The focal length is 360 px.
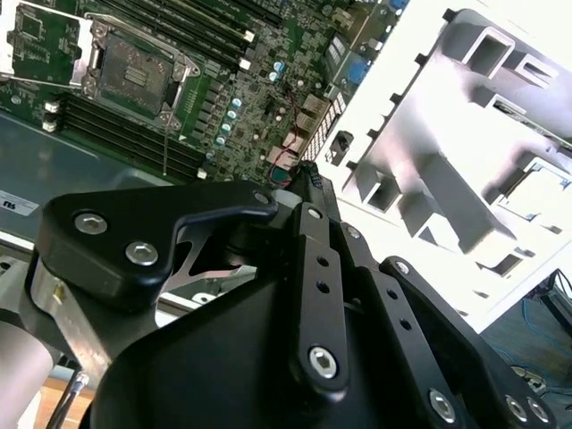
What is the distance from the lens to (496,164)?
14.41 inches

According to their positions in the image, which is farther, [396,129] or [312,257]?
[396,129]

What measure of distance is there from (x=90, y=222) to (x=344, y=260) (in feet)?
0.240

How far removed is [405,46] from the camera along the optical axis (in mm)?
162

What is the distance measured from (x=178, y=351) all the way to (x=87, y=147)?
1.175 feet

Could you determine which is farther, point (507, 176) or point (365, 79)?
point (507, 176)

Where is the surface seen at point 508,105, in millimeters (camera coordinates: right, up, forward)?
(197, 94, 309)

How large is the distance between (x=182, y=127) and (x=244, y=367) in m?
0.312

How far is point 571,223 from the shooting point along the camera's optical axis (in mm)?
408

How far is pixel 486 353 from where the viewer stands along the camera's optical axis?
0.092m

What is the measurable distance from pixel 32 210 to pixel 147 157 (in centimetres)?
12.0

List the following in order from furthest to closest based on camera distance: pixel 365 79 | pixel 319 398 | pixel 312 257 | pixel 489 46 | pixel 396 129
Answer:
pixel 396 129 → pixel 489 46 → pixel 365 79 → pixel 312 257 → pixel 319 398

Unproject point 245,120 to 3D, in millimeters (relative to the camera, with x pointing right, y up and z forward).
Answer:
(-37, 87, 336)

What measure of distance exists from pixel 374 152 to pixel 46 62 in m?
0.319

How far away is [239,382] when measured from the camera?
6.2 centimetres

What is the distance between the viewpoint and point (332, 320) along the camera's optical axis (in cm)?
7.6

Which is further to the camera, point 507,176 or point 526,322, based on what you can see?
point 526,322

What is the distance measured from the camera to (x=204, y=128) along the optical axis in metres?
0.335

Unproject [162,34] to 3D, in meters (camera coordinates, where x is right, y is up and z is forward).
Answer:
(-0.104, 0.151, 0.299)

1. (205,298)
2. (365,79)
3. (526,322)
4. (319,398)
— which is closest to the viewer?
(319,398)

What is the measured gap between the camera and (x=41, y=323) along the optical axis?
0.086m

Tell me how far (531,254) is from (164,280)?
49.0cm

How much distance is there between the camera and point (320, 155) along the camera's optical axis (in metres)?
0.193
